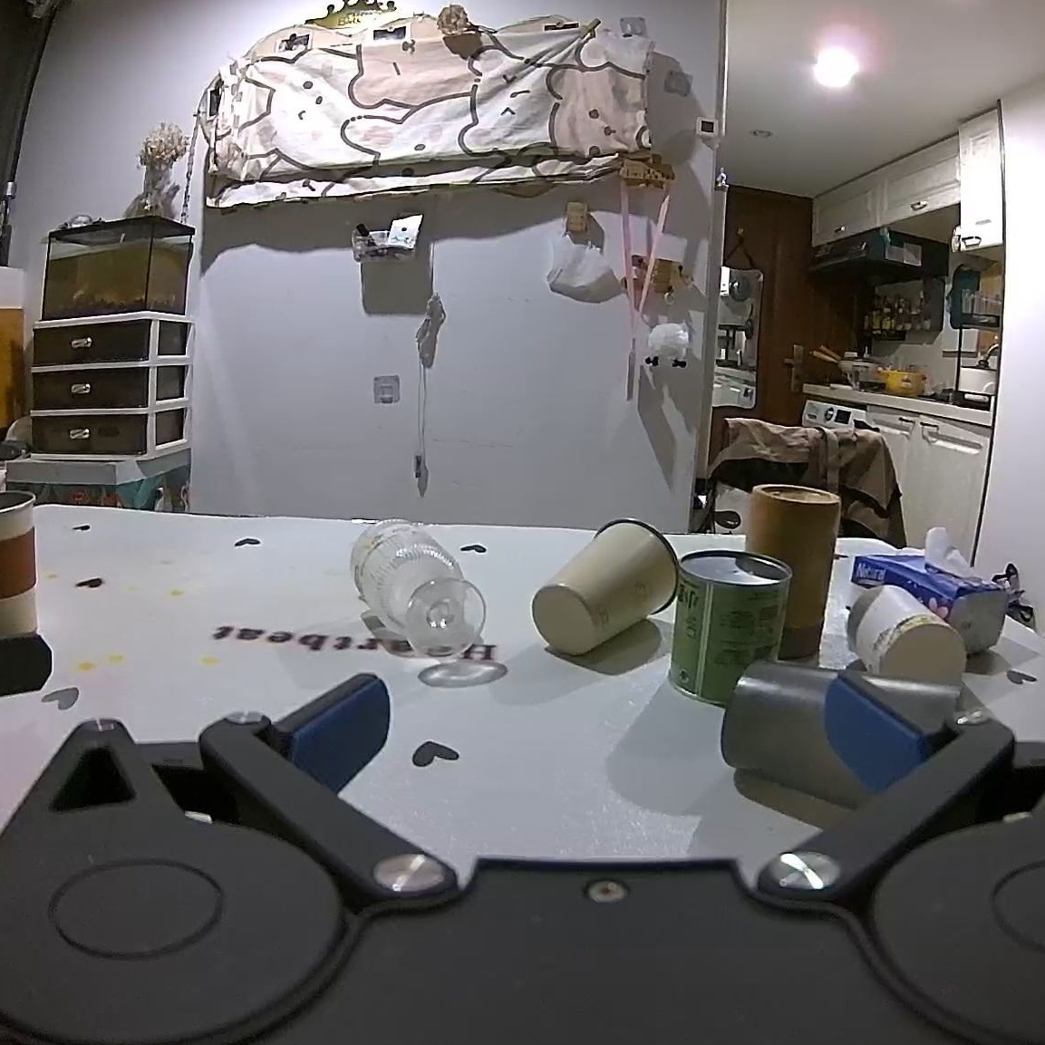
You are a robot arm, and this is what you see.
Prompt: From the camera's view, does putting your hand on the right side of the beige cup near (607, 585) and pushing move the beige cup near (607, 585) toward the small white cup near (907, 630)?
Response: No

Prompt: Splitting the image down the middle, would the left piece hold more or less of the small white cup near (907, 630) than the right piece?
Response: Less

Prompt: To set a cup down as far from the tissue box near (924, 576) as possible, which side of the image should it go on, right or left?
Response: Left

